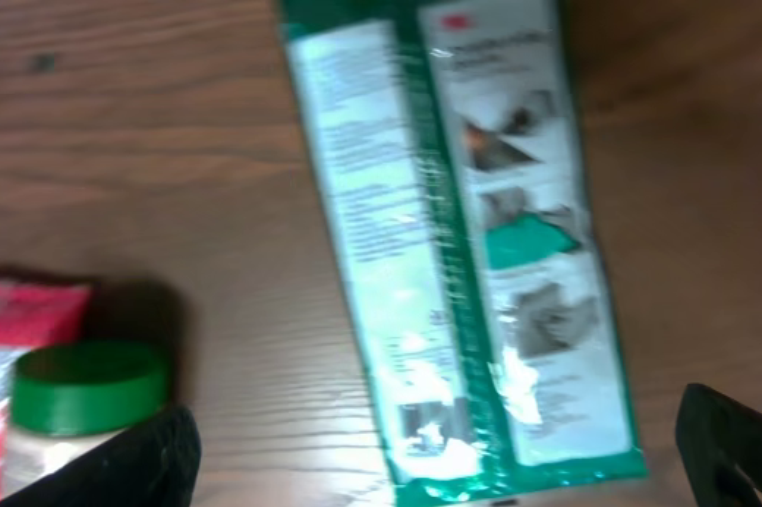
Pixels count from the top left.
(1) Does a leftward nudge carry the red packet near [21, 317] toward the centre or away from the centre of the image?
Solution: away from the centre
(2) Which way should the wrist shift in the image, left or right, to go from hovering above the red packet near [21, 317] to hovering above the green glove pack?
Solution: right
